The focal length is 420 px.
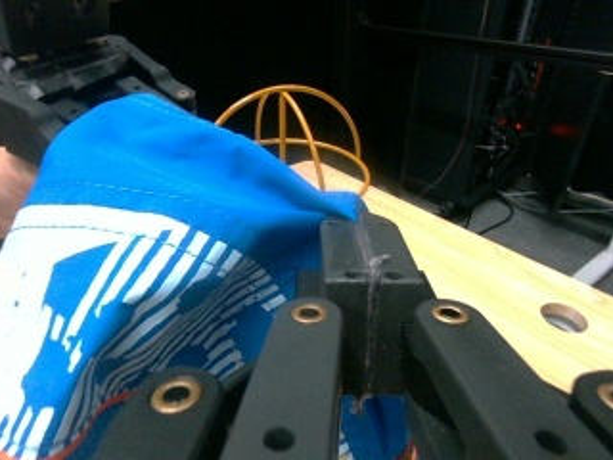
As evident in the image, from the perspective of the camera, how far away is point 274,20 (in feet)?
4.563

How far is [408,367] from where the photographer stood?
78 millimetres

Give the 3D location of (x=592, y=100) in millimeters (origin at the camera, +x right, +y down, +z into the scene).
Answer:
(993, -449, 1414)

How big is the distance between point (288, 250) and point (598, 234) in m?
2.029

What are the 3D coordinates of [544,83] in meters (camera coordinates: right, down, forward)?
(1.077, -0.662, 1.846)

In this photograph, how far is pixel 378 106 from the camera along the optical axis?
1.695 metres

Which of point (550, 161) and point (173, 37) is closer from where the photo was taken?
point (173, 37)

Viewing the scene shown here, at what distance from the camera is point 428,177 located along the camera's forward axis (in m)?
1.742

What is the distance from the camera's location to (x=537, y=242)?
1699 millimetres

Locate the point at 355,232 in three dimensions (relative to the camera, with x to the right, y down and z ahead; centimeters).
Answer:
(1.3, 0.1, 11.2)

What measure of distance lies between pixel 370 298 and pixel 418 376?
0.017 metres

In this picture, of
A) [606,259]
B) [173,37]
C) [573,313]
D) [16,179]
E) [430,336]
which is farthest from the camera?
[606,259]

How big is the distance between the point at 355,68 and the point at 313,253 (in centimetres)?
162.2

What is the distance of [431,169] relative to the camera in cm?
170.8

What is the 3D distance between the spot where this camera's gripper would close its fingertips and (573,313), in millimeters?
492

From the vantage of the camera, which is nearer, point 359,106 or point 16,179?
point 16,179

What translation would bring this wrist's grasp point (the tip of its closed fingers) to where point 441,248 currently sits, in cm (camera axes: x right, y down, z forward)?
(18.6, 2.0, 49.1)

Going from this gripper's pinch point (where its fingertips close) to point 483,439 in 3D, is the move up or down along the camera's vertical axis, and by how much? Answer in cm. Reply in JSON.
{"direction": "down", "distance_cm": 1.9}

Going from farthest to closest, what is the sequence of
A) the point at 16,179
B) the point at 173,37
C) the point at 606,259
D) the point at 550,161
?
the point at 550,161, the point at 606,259, the point at 173,37, the point at 16,179

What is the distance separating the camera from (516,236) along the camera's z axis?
174.0cm

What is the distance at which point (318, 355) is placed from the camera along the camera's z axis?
62mm

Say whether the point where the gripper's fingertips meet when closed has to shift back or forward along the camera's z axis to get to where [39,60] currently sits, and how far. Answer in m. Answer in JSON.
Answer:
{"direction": "forward", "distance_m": 0.067}

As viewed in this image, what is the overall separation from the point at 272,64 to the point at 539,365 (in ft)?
4.361

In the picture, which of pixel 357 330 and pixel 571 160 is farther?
pixel 571 160

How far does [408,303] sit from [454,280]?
490 millimetres

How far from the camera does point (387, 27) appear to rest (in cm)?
140.9
